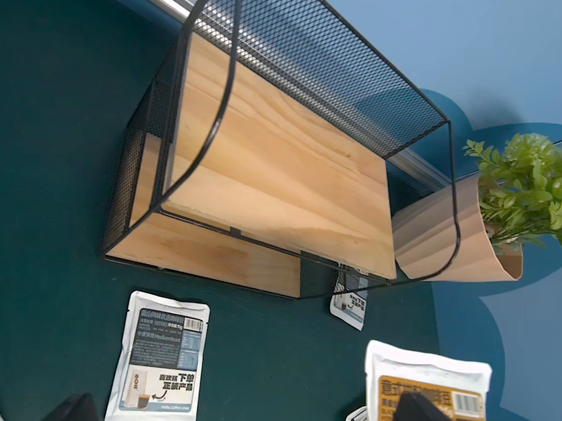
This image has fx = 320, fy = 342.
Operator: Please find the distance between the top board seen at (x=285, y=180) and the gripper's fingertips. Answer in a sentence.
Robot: Measured at the fingertips, my distance to the top board seen at (x=285, y=180) is 0.208 m.
